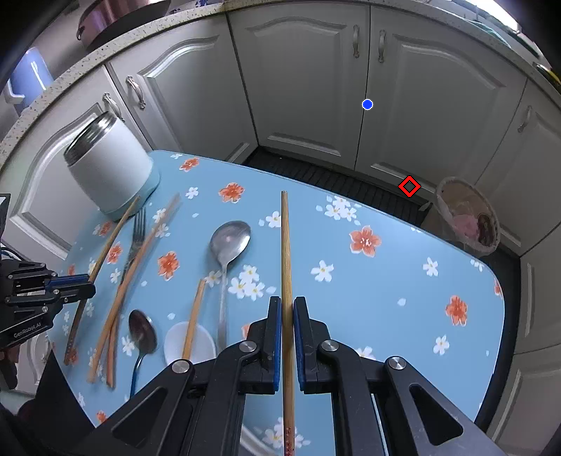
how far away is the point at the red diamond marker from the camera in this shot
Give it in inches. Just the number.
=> 27.5
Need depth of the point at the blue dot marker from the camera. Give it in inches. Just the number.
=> 20.9
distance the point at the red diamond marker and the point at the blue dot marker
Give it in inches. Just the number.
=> 13.8
